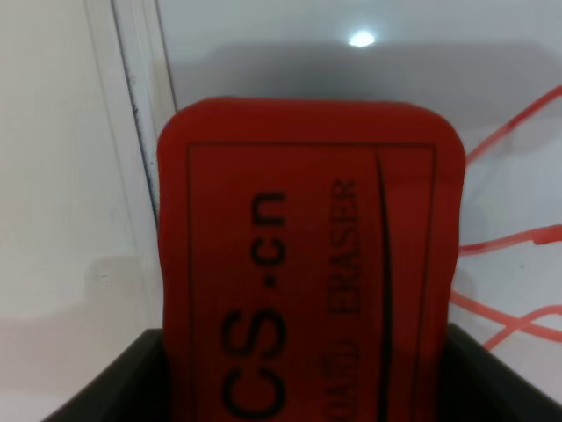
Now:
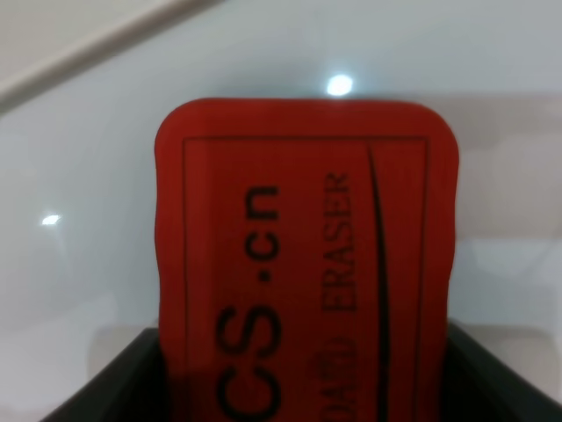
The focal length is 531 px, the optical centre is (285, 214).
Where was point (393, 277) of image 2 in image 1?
moved
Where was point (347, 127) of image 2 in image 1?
moved
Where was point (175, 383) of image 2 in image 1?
moved
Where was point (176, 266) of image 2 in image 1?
moved
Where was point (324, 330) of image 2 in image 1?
moved
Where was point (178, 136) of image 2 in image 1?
moved
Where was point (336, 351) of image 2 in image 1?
moved
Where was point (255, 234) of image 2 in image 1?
moved
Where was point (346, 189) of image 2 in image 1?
moved
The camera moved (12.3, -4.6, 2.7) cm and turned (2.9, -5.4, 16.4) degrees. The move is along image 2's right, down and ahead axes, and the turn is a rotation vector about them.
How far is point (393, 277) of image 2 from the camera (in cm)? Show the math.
In image 1: it moved, so can't triangulate
Depth ≈ 9.2 cm
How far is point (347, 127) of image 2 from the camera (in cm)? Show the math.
In image 1: it moved, so can't triangulate
Depth ≈ 8.8 cm
